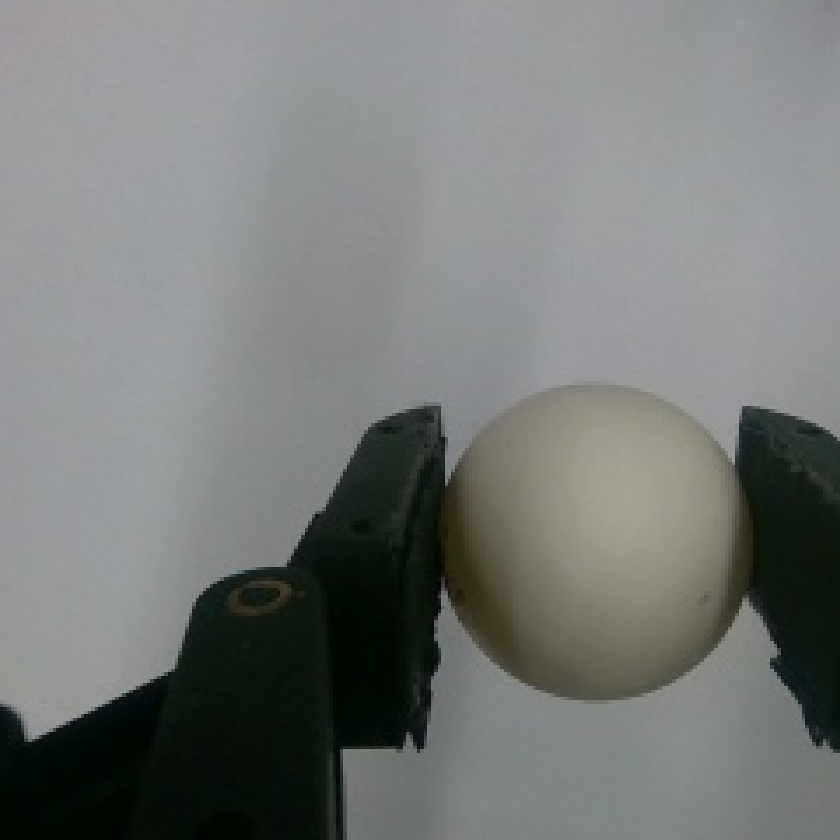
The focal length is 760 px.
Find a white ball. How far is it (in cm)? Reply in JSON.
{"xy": [593, 505], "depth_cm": 7.7}
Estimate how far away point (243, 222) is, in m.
0.296
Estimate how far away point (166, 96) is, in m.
0.306
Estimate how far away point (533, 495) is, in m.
0.079
